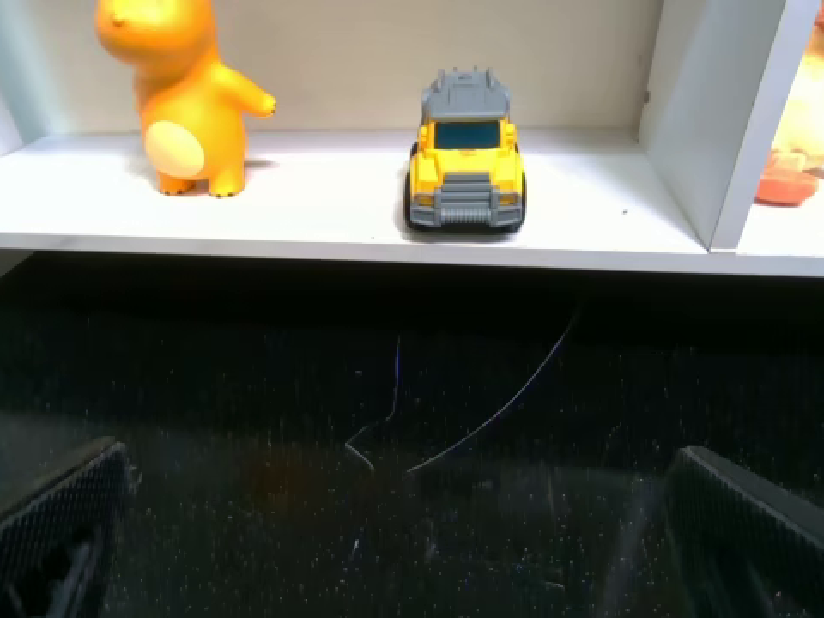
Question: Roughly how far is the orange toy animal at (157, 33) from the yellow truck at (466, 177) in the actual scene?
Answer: 0.181 meters

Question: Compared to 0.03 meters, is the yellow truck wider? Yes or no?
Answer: Yes

